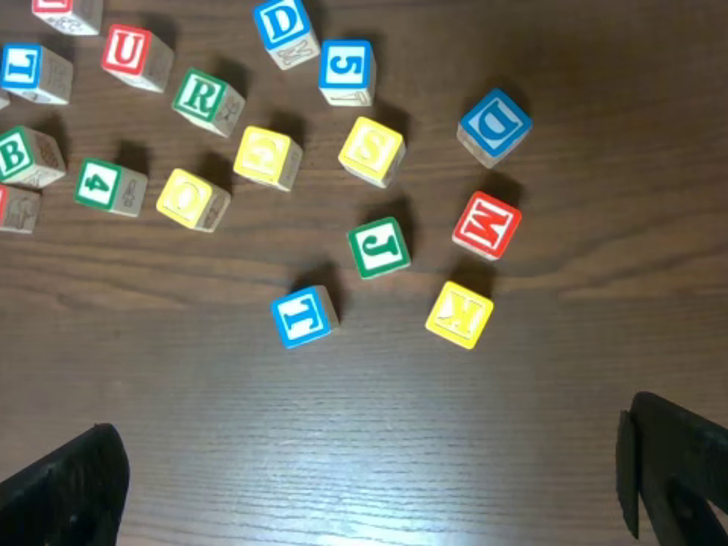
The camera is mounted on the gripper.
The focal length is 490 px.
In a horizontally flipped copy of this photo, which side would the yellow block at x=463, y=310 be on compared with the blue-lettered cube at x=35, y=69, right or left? left
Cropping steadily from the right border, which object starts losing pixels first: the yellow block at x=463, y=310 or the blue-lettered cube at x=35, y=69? the yellow block
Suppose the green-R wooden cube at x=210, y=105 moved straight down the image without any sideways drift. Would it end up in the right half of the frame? no
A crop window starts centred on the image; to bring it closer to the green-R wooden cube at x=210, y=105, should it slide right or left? left
